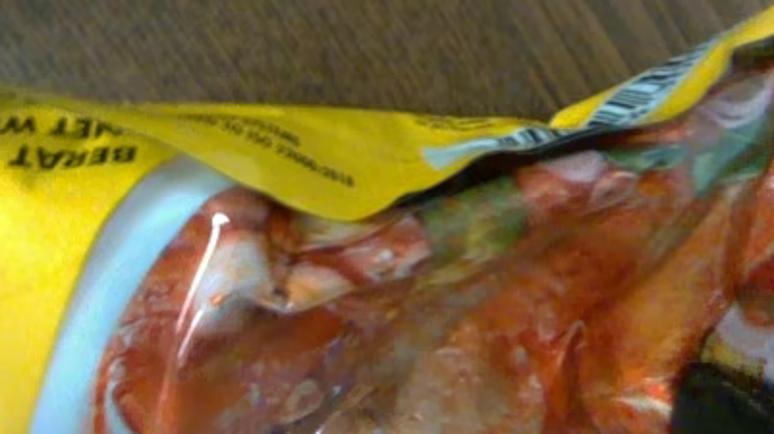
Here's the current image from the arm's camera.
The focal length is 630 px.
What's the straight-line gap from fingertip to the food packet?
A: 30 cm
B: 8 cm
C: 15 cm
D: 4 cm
D
